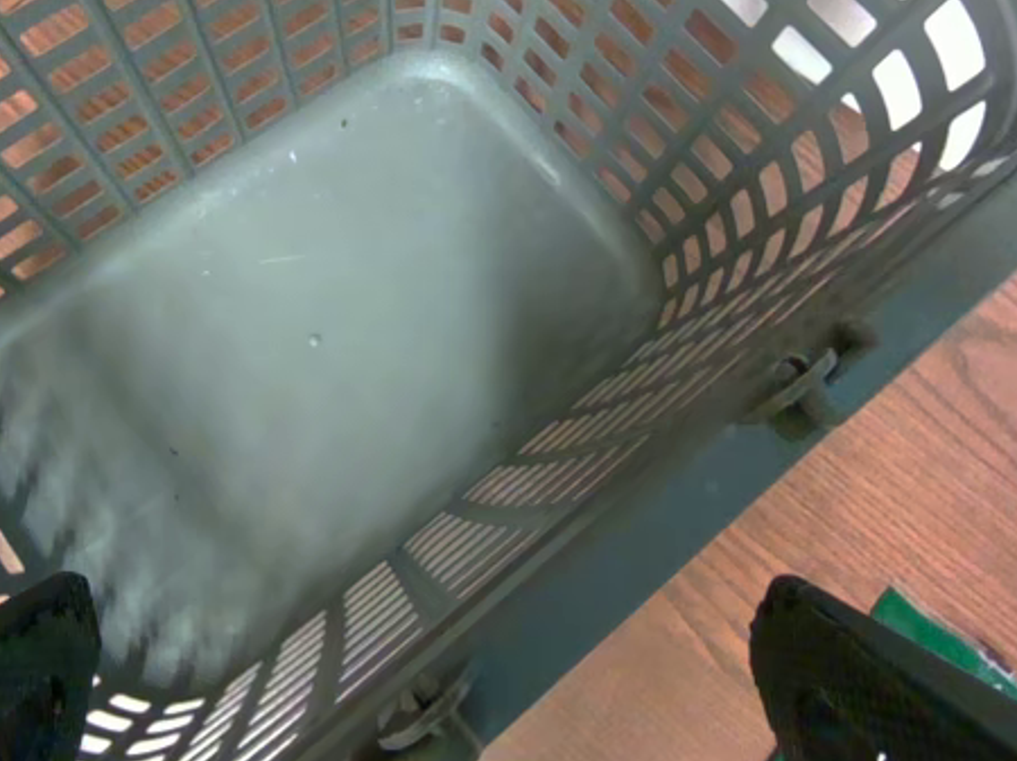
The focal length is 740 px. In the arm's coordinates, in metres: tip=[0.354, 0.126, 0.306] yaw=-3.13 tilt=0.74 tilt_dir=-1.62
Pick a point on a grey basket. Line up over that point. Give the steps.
Grey basket: pixel (487, 190)
Going straight down, the gripper lands at: (381, 585)
Gap right in the picture: about 0.056 m
Gap up in the picture: about 0.215 m
Picture right, in the arm's axes = (cos(yaw), sin(yaw)) = (cos(-3.13), sin(-3.13)) = (-1.000, -0.012)
Picture up, in the arm's axes = (-sin(yaw), cos(yaw)) = (0.012, -1.000)
Move = gap right * picture right + gap up * picture up = 0.056 * (-1.000, -0.012) + 0.215 * (0.012, -1.000) = (-0.053, -0.216) m
Target = tip + move = (0.354, 0.126) + (-0.053, -0.216) = (0.301, -0.090) m
Length of the move = sqrt((-0.053)^2 + (-0.216)^2) = 0.222 m
Lined up before the move (within 0.02 m)? 0.222 >= 0.02, so no
